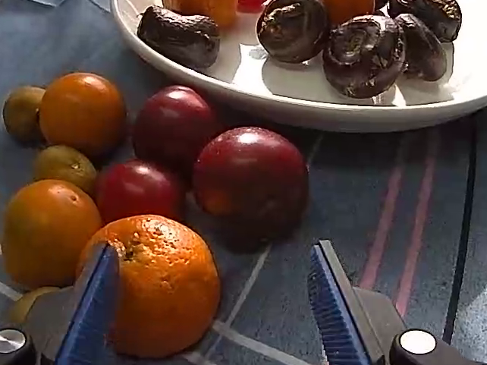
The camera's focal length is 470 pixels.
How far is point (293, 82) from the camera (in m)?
0.23
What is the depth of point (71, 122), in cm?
19.0
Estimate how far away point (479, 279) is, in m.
0.15
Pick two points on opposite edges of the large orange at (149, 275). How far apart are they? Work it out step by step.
Physical span ~ 4.5 cm
Edges: (119, 219), (188, 348)
Apparent span = sqrt((188 - 119)**2 + (348 - 219)**2) = 146 px
